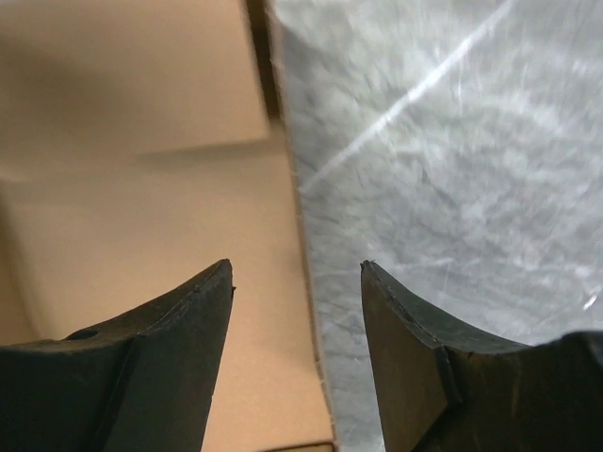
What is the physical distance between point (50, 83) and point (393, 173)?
0.154 m

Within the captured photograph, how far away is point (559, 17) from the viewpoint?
6.73 inches

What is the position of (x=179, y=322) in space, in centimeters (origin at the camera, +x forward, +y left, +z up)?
(9.0, 3.1, -2.4)

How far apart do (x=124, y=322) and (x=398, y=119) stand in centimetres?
15.5

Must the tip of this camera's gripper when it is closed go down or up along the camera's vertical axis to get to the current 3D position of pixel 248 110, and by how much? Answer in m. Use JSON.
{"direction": "up", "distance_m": 0.060}

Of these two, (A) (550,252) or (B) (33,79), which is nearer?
(B) (33,79)

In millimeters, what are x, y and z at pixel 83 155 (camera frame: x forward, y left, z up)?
(147, 90, 27)

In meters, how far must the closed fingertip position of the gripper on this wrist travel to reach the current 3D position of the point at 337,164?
0.071

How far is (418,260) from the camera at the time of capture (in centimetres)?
20.7

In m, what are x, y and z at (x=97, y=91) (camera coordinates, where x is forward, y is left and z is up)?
(0.135, 0.078, 0.049)

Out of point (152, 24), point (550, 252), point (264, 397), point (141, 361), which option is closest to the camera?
point (141, 361)

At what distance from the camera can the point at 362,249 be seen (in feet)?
0.679

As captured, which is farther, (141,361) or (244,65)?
(244,65)

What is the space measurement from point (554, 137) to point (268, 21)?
0.505 feet

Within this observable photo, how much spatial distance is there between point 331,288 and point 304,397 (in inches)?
2.98

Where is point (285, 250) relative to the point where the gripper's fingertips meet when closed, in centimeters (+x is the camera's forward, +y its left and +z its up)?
(5.8, 0.8, 0.4)

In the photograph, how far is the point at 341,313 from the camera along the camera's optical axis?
8.59 inches

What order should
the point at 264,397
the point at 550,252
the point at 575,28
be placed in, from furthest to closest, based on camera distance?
the point at 264,397, the point at 550,252, the point at 575,28

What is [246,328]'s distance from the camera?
0.222 metres

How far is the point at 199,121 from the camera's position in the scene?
0.454ft

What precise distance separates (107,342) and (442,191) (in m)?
0.173

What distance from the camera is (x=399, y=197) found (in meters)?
0.198

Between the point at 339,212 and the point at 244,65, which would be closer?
the point at 244,65

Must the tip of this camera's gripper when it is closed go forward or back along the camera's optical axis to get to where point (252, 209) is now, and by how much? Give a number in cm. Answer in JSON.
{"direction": "forward", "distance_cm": 5.3}

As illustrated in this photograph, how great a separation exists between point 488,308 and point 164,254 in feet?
0.621

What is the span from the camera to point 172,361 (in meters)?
0.086

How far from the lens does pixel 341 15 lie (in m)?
0.176
